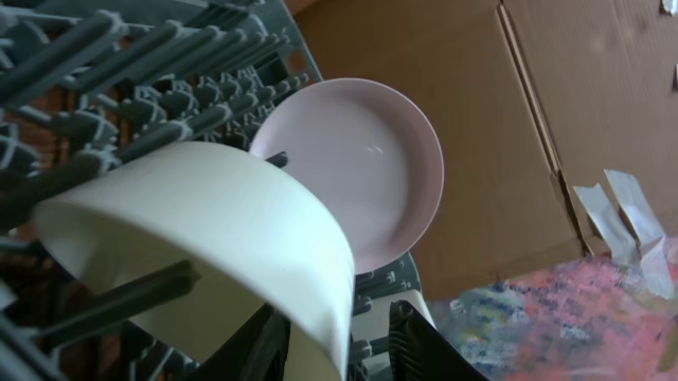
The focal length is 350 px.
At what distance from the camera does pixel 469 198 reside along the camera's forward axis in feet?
2.678

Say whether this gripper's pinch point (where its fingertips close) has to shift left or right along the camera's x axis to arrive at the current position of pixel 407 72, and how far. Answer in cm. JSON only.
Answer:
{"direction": "right", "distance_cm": 15.2}

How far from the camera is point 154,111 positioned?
0.789 ft

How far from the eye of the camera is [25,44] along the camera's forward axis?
179 millimetres

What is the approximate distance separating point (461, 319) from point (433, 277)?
0.454 feet

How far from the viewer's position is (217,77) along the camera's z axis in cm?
39.2

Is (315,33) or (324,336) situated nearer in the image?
(324,336)

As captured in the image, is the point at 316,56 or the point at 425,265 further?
the point at 425,265

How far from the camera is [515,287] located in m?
0.854

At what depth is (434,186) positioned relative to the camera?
0.333 meters

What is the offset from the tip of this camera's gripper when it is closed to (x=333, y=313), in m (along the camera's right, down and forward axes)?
(-0.001, 0.000, 0.001)

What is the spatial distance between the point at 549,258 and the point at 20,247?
0.936m

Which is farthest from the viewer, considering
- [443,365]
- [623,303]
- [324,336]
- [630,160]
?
[623,303]

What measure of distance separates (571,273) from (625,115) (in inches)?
14.74

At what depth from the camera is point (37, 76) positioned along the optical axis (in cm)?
15.8

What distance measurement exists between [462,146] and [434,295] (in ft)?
1.288

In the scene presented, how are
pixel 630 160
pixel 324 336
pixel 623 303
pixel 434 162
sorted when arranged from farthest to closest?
pixel 623 303 > pixel 630 160 > pixel 434 162 > pixel 324 336

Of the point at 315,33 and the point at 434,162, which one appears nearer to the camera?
the point at 434,162

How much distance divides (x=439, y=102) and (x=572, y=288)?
0.558 m

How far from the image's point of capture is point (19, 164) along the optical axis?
0.158 meters

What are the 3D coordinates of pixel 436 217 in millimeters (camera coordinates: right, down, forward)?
(237, 64, 843)

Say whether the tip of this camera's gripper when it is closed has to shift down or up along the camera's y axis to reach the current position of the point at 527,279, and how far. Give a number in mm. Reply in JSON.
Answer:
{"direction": "down", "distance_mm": 185}

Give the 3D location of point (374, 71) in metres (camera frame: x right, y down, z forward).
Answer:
(0.079, -0.274, 0.784)

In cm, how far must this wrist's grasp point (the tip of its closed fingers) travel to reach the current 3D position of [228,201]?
4.3

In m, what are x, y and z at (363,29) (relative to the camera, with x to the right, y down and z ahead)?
(0.053, -0.362, 0.763)

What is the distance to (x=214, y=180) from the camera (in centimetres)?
10.1

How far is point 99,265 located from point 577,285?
38.71 inches
